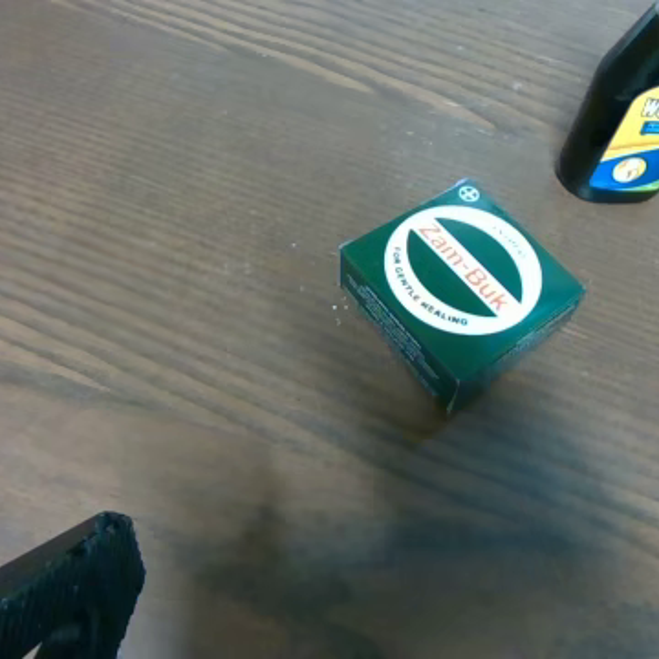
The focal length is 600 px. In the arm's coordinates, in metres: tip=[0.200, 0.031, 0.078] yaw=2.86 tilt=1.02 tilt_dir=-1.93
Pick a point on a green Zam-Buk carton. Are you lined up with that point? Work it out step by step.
Green Zam-Buk carton: pixel (462, 301)
Going straight down, the gripper lands at: (359, 613)
Offset right in the picture ≈ 0.028 m
Offset up in the picture ≈ 0.094 m
Picture right, in the arm's axes = (cos(yaw), sin(yaw)) = (cos(2.86), sin(2.86)) = (-0.961, 0.278)
Picture up, in the arm's axes = (-sin(yaw), cos(yaw)) = (-0.278, -0.961)
Move = offset right * picture right + offset up * picture up = 0.028 * (-0.961, 0.278) + 0.094 * (-0.278, -0.961) = (-0.053, -0.083) m
Target = tip + move = (0.200, 0.031) + (-0.053, -0.083) = (0.147, -0.052) m
Length of the move = sqrt((-0.053)^2 + (-0.083)^2) = 0.098 m
Lined up (within 0.02 m)? 0.098 >= 0.02, so no
